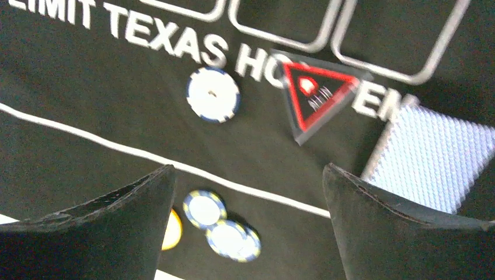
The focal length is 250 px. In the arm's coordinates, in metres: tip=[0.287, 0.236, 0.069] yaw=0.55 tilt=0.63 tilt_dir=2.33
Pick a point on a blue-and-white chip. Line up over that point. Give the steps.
Blue-and-white chip: pixel (213, 95)
Spot straight below the gripper: (261, 141)
Gap right in the picture ≈ -0.035 m
Gap up in the picture ≈ 0.038 m
Picture right, in the arm's axes = (cos(yaw), sin(yaw)) = (cos(0.55), sin(0.55)) = (0.853, 0.523)
Picture up, in the arm's axes = (-sin(yaw), cos(yaw)) = (-0.523, 0.853)
Move = gap right · picture right + gap up · picture up = -0.035 · (0.853, 0.523) + 0.038 · (-0.523, 0.853) = (-0.050, 0.014) m
Target = tip + move = (0.287, 0.236) + (-0.050, 0.014) = (0.237, 0.250) m
Length of the move = √((-0.050)² + 0.014²) = 0.052 m
Lined up to begin with (within 0.02 m)? 0.052 ≥ 0.02, so no
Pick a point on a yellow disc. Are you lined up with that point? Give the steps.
Yellow disc: pixel (174, 233)
Spot straight below the gripper: (261, 141)
Gap right in the picture ≈ -0.086 m
Gap up in the picture ≈ -0.096 m
Picture right, in the arm's axes = (cos(yaw), sin(yaw)) = (cos(0.55), sin(0.55)) = (0.853, 0.523)
Picture up, in the arm's axes = (-sin(yaw), cos(yaw)) = (-0.523, 0.853)
Move = gap right · picture right + gap up · picture up = -0.086 · (0.853, 0.523) + (-0.096) · (-0.523, 0.853) = (-0.023, -0.127) m
Target = tip + move = (0.287, 0.236) + (-0.023, -0.127) = (0.264, 0.109) m
Length of the move = √((-0.023)² + (-0.127)²) = 0.129 m
Lined up (within 0.02 m)? 0.129 ≥ 0.02, so no
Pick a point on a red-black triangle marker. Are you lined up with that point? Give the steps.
Red-black triangle marker: pixel (320, 87)
Spot straight below the gripper: (261, 141)
Gap right in the picture ≈ 0.045 m
Gap up in the picture ≈ 0.044 m
Picture right, in the arm's axes = (cos(yaw), sin(yaw)) = (cos(0.55), sin(0.55)) = (0.853, 0.523)
Picture up, in the arm's axes = (-sin(yaw), cos(yaw)) = (-0.523, 0.853)
Move = gap right · picture right + gap up · picture up = 0.045 · (0.853, 0.523) + 0.044 · (-0.523, 0.853) = (0.015, 0.061) m
Target = tip + move = (0.287, 0.236) + (0.015, 0.061) = (0.302, 0.297) m
Length of the move = √(0.015² + 0.061²) = 0.063 m
Lined up (within 0.02 m)? 0.063 ≥ 0.02, so no
